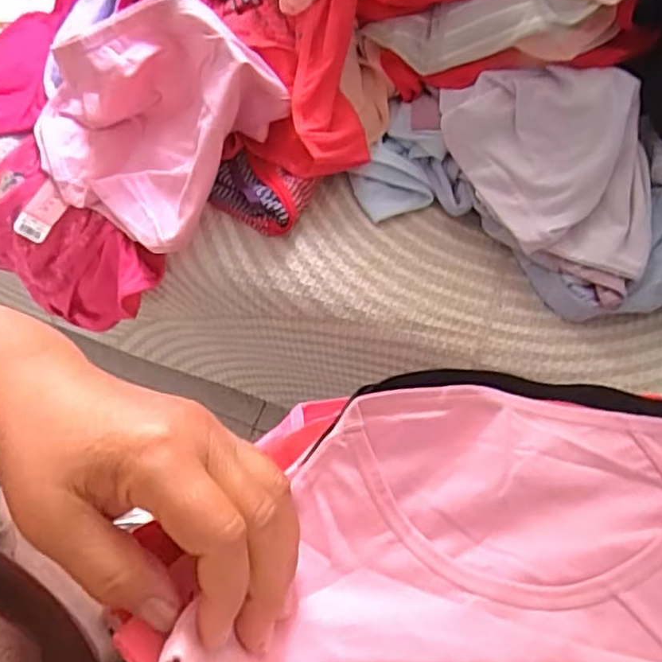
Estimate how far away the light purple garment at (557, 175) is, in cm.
52.4
